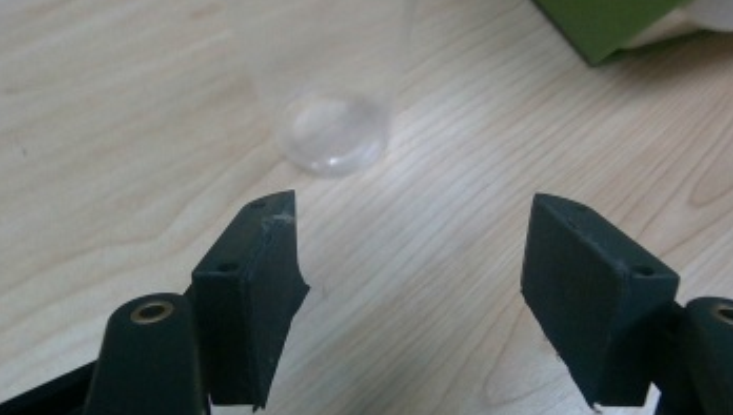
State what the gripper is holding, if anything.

Nothing, it's empty

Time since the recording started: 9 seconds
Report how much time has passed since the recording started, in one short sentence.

9 seconds have passed since the recording started.

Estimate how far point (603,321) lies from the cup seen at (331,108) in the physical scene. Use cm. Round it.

10

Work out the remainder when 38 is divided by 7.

The remainder is 3

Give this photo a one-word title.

Reaching

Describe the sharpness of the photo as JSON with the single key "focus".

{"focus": "slightly blurry"}

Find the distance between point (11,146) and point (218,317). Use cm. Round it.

18

